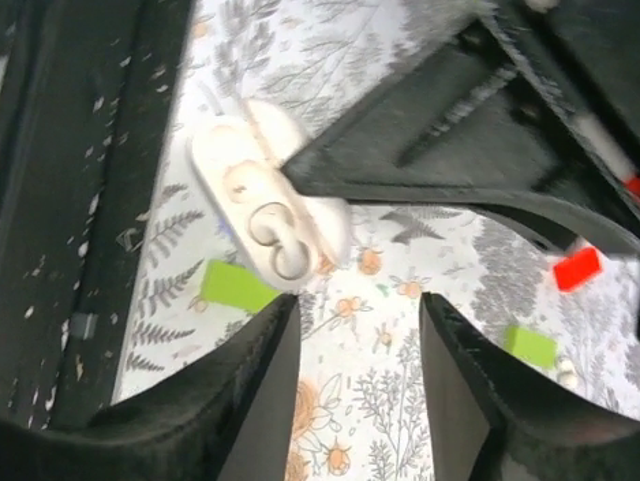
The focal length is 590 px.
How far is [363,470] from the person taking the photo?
42.0cm

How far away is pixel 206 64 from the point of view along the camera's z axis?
382 mm

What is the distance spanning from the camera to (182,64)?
0.38m

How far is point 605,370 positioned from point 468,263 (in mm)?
198

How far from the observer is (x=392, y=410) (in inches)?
17.06

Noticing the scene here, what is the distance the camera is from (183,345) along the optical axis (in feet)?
1.21

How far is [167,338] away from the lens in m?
0.36

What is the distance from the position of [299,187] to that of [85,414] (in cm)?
22.8

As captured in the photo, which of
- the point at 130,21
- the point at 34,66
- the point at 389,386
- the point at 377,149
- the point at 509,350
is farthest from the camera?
the point at 509,350

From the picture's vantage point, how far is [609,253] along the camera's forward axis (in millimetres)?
198

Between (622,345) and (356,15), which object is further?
(622,345)

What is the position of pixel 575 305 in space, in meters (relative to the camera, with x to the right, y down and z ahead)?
(0.236, 0.060, 0.529)

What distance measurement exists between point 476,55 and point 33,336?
274 millimetres

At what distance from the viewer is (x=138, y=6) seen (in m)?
0.36

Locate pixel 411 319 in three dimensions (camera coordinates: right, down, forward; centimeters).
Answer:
(7.0, 5.9, 44.5)

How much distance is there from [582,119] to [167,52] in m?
0.27

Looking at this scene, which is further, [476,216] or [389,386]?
[476,216]

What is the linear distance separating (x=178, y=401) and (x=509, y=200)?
0.455 feet

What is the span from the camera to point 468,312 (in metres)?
0.47

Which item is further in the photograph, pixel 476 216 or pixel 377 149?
pixel 476 216

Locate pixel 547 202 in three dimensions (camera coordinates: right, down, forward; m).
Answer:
(0.074, -0.012, 0.186)

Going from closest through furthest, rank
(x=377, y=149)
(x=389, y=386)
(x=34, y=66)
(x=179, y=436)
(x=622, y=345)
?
(x=179, y=436) < (x=377, y=149) < (x=34, y=66) < (x=389, y=386) < (x=622, y=345)

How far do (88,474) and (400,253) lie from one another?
0.41m
